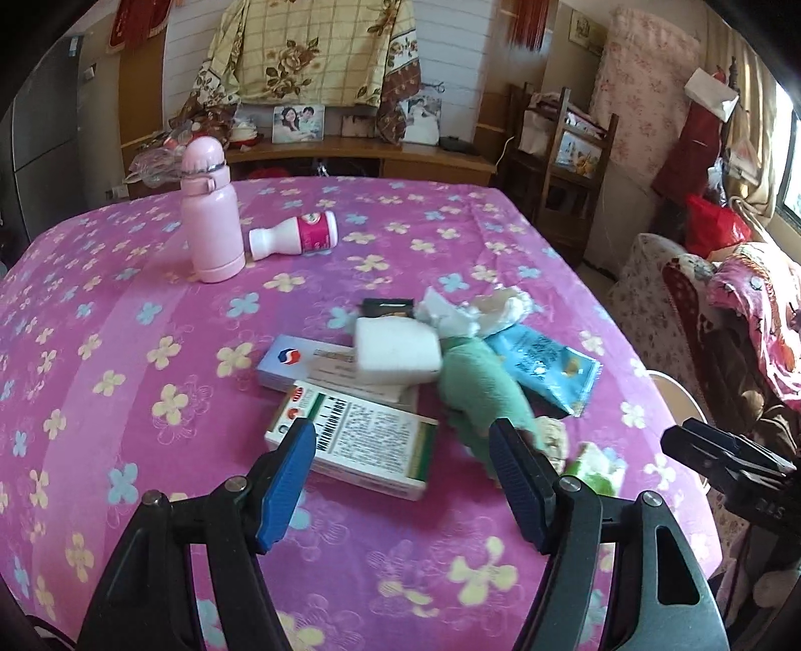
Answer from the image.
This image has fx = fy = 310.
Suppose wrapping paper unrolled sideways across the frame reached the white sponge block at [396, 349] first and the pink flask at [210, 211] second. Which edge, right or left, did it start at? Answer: right
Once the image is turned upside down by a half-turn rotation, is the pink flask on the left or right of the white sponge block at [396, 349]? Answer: right
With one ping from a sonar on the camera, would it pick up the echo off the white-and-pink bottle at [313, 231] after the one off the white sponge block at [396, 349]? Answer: yes
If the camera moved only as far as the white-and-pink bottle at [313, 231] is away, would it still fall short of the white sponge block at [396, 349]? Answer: no
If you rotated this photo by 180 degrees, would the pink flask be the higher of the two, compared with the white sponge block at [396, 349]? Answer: no
